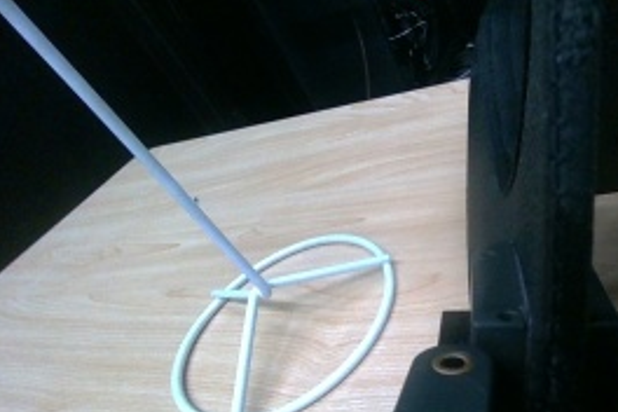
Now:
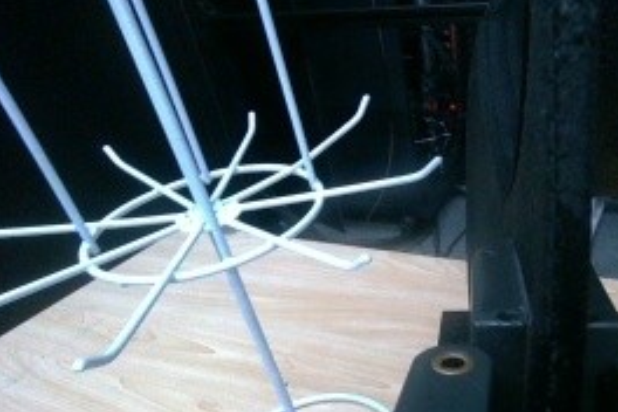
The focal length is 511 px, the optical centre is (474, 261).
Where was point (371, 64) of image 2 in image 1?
out of view
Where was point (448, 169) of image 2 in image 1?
[434, 64]
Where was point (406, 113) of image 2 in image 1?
[370, 8]
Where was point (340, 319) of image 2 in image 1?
[306, 177]
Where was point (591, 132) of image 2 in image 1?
on the gripper
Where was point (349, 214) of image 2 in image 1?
hidden
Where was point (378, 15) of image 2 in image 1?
out of view
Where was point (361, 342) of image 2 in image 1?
[330, 190]
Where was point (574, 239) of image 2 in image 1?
on the gripper
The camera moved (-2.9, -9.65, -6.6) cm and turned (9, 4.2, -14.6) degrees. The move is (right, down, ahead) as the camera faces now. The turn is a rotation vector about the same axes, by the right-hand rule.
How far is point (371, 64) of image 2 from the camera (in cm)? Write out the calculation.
In image 1: out of view, so can't triangulate
Depth by eye: about 153.5 cm
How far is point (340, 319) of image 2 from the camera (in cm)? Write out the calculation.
In image 1: (306, 177)
Lens distortion: small
With the camera's turn undone = (306, 177) rotated by (-9, -4.2, 14.6) degrees = (284, 212)
Parallax in y = 212 - 319 = -107 px
Pixels from centre = 212 - 261 = -49 px
Depth = (focal length * move down - pixels from centre * move ahead) / parallax = (511 * (-9.65) - (-49) * (-6.6)) / (-107) = (-4931.15 - 323.4) / (-107) = -5254.55 / (-107) = 49.1 cm
